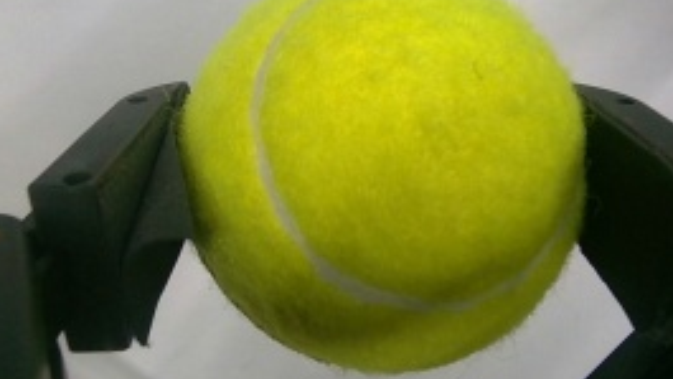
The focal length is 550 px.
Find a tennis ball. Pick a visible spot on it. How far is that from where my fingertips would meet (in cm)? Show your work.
Where the fingertips would meet: pixel (375, 131), depth: about 10.8 cm
Tennis ball: pixel (382, 123), depth: about 7.8 cm
Forward = object depth - fingertip depth = 7.8 - 10.8 = -3.0 cm
Right of the fingertips: about 0.0 cm
Down from the fingertips: about 0.0 cm
Distance = sqrt(forward^2 + right^2 + down^2) = sqrt((-3.0)^2 + 0.0^2 + 0.0^2) = 3.0 cm
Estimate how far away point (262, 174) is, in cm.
8.0
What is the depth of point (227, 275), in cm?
8.8
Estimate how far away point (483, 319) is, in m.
0.084
